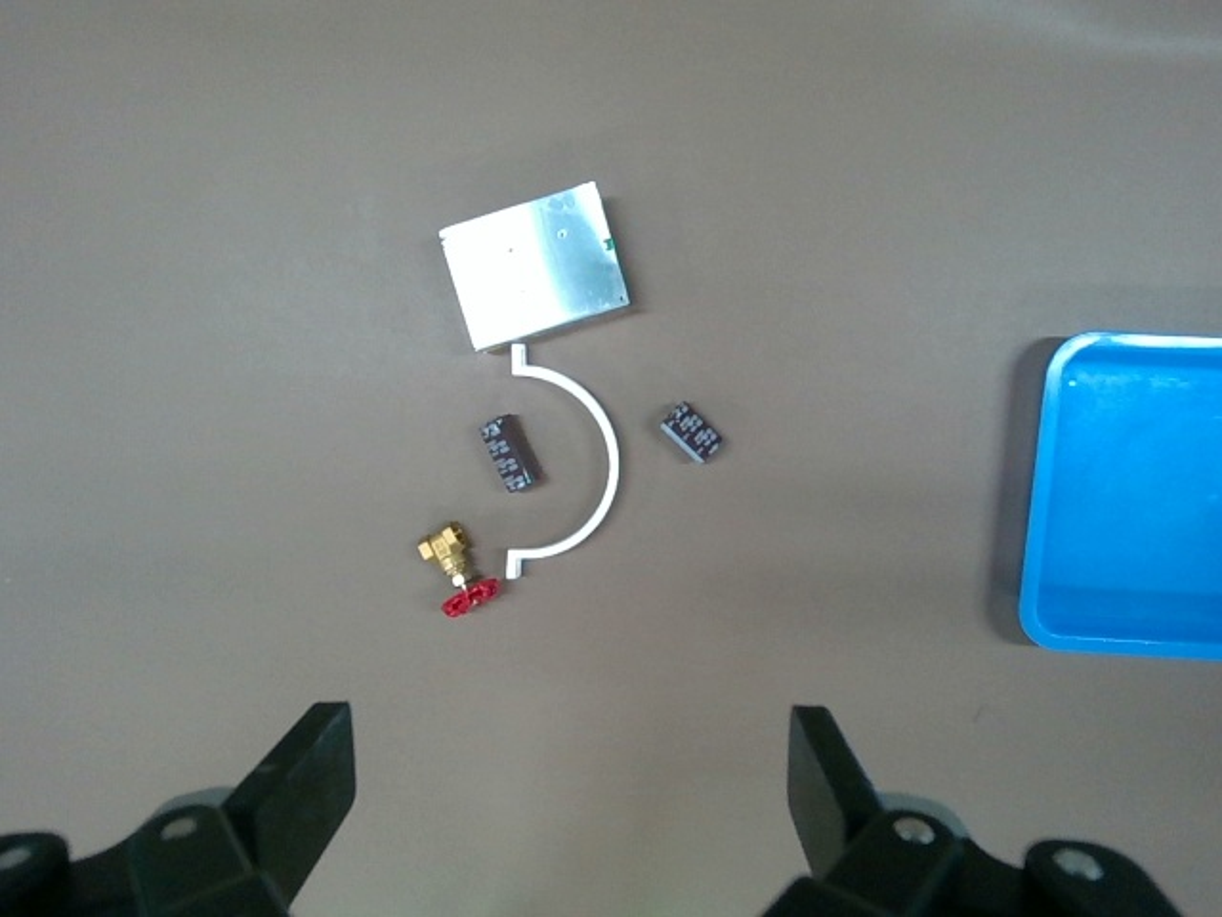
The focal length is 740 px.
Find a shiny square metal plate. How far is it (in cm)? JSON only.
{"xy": [531, 266], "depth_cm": 58.5}
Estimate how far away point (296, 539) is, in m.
0.66
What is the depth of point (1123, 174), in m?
0.60
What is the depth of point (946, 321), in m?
0.61
